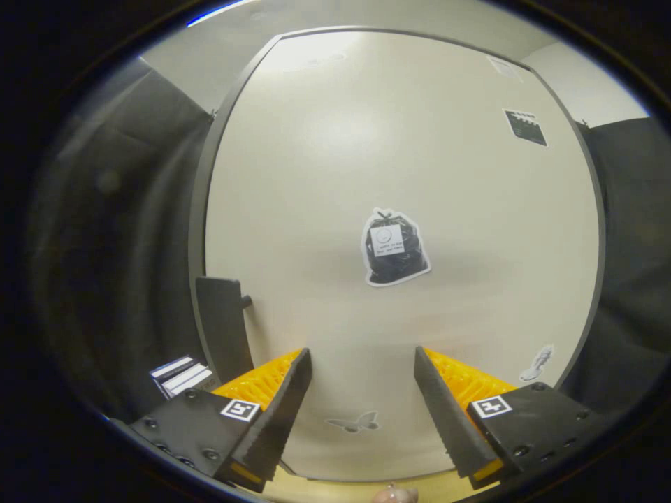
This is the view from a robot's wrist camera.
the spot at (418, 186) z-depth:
6.1 inches
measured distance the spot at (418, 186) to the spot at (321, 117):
4.6 inches
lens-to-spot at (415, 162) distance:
6.2 inches
